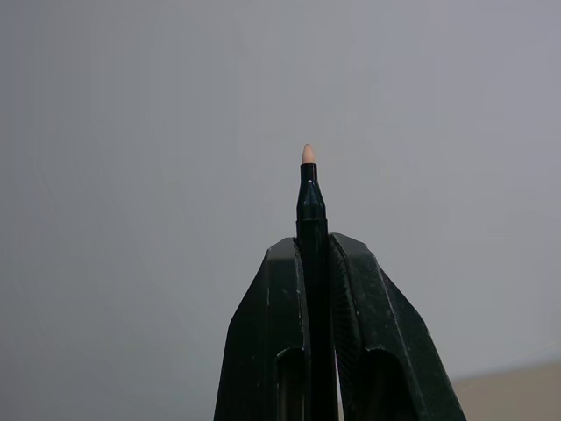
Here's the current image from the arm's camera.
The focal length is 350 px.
### How far is the spot at pixel (266, 332) located from the marker at (310, 206)? Report lengths in mm. A rough figure will do. Answer in JSON.
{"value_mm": 44}

### In the actual world, the spot at pixel (287, 290) is how far from the spot at pixel (303, 328)? Report lengths in mm. A rough figure will do. Answer in JSON.
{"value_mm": 10}

### How much further away from here is the spot at pixel (301, 246) than the spot at pixel (303, 328)? Report lengths in mm. A rough figure will do. Answer in JSON.
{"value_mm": 32}

### Please determine how far apart the spot at pixel (309, 167) and the spot at pixel (301, 246) are. Report lengths in mm. A rough figure will do. Answer in JSON.
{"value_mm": 24}

### How much farther into the scene does the marker at (310, 206) lie than the spot at pixel (375, 304)? Report lengths in mm. A rough figure will do. Answer in JSON.
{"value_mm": 32}

